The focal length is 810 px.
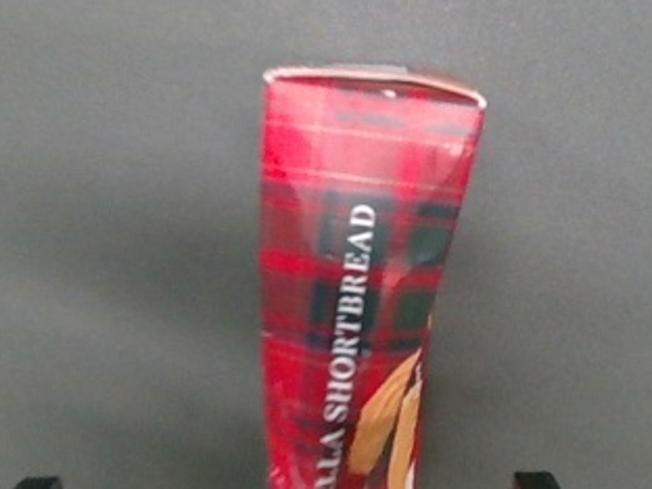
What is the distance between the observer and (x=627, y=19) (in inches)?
9.49

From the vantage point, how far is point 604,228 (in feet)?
0.83

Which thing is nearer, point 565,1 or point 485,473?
point 565,1

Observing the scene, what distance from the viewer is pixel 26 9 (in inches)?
9.78

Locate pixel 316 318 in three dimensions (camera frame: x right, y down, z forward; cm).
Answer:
(-0.2, 1.4, 15.6)

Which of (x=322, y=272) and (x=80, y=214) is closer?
(x=322, y=272)

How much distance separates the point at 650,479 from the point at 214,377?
0.15m

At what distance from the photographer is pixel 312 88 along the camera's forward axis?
15.5 centimetres

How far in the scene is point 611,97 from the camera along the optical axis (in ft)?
0.81

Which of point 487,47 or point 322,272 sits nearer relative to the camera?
point 322,272

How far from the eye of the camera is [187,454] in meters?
0.28

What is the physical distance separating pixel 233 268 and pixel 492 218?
0.277 feet

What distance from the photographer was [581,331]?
26.2 centimetres

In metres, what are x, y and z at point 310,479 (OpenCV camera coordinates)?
(-0.003, 0.046, 0.160)

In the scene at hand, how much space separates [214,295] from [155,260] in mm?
22

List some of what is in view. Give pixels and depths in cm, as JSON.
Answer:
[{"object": "box", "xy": [356, 385], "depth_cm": 15.8}]

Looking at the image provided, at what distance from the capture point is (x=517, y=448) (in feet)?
0.89

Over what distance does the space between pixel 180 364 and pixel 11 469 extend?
71mm
